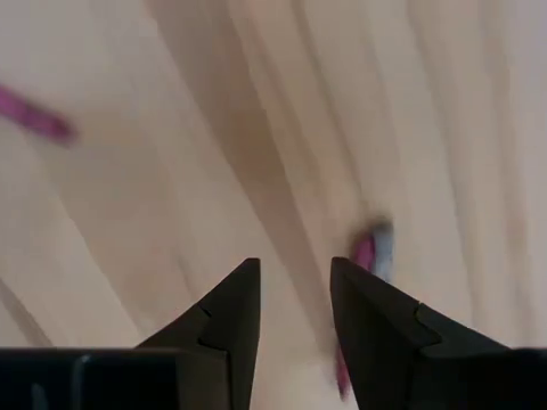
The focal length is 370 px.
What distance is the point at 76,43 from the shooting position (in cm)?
13.2

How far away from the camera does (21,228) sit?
0.513 feet

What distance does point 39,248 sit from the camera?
160 mm

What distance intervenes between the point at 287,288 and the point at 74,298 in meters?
0.10

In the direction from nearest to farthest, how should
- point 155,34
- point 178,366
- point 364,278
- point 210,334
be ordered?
point 178,366
point 210,334
point 364,278
point 155,34

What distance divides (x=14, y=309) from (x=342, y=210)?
0.16 metres

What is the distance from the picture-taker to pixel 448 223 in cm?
16.4

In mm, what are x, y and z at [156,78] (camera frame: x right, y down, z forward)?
(-44, -48, 138)

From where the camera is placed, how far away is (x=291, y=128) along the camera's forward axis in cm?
14.6

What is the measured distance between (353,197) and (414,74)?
0.05 m

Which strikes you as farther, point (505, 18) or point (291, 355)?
point (291, 355)

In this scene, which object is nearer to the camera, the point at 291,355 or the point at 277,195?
the point at 277,195

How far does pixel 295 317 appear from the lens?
17.8cm

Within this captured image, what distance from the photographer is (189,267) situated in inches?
6.54

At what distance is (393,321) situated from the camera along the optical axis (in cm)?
6.8

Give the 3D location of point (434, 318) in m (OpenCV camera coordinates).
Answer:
(0.030, 0.021, 0.069)

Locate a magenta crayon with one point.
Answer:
[359,256]

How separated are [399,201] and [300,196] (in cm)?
4.2
